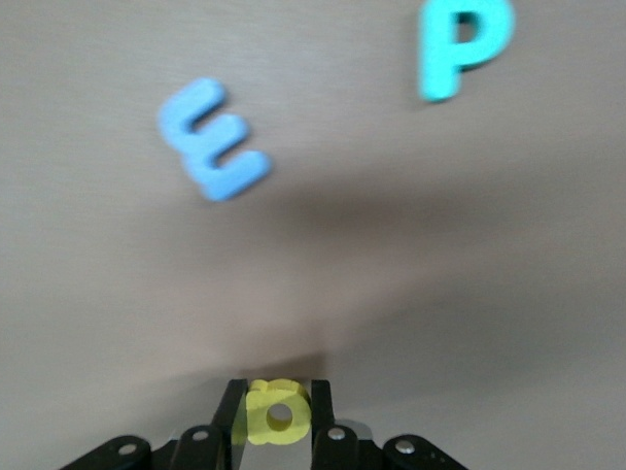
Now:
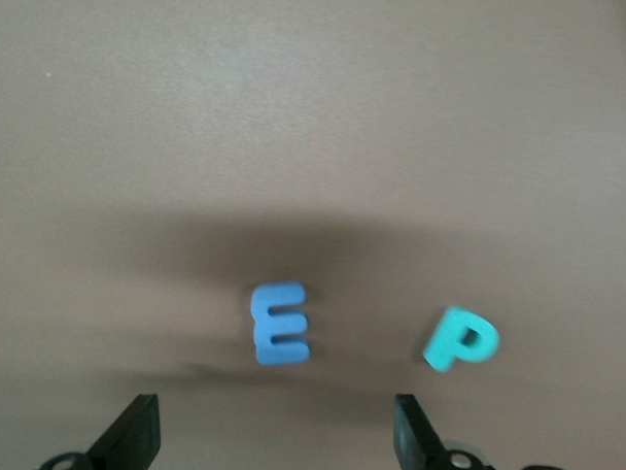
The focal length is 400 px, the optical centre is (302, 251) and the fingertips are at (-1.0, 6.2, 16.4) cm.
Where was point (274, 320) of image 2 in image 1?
[201, 137]
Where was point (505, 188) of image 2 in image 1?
out of view
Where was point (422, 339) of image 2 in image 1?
[410, 68]
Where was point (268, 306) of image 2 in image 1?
[183, 123]
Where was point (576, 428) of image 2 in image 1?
out of view
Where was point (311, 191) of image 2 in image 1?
out of view
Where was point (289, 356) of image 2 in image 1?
[245, 173]
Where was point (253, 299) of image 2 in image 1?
[161, 122]
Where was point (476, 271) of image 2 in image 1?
out of view
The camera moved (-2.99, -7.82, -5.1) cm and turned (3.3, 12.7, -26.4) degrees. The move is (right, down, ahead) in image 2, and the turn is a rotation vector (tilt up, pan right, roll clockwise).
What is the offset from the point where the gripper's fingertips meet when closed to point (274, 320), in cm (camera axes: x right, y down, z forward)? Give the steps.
In image 1: (201, 137)
Lens distortion: small
Corrected for the turn = (201, 137) rotated by (-3.3, -12.7, 26.4) degrees = (167, 99)
Parallax in y = 99 - 320 = -221 px
Pixels from centre = 99 - 251 = -152 px
Depth = (focal length * move down - pixels from centre * move ahead) / parallax = (400 * (-7.82) - (-152) * (-5.1)) / (-221) = (-3128 - 775.2) / (-221) = -3903.2 / (-221) = 17.7 cm
Right of the camera = (x - centre x) * depth / focal length = (274 - 302) * 17.7 / 400 = -1.2 cm
Down from the camera = (y - centre y) * depth / focal length = (320 - 251) * 17.7 / 400 = 3.1 cm
From the fingertips = (right, down, depth) - fingertips = (-1.2, 3.1, 17.7) - (-1.0, 6.2, 16.4) = (-0.2, -3.1, 1.3) cm
If I closed now, would that point be between the fingertips? no
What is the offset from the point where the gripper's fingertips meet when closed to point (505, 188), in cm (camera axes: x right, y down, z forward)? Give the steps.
In image 1: out of view, so can't triangulate
Depth ≈ 17.8 cm
Right of the camera = (x - centre x) * depth / focal length = (505 - 302) * 17.8 / 400 = 9.0 cm
Down from the camera = (y - centre y) * depth / focal length = (188 - 251) * 17.8 / 400 = -2.8 cm
From the fingertips = (right, down, depth) - fingertips = (9.0, -2.8, 17.8) - (-1.0, 6.2, 16.4) = (10.0, -9.0, 1.4) cm
If I closed now, would that point be between the fingertips? no
